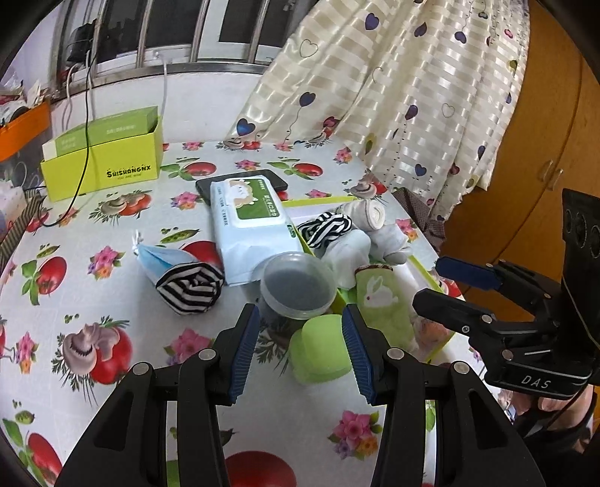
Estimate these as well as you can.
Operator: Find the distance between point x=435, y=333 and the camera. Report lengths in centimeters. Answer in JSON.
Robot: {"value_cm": 23.5}
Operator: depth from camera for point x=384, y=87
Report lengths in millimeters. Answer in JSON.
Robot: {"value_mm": 516}
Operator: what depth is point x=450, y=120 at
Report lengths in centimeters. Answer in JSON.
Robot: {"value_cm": 56.1}
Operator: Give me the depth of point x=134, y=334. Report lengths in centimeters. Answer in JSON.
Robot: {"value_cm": 18.1}
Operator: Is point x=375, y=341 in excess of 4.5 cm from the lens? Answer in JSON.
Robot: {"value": true}
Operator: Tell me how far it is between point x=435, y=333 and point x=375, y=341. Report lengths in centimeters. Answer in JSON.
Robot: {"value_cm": 21.3}
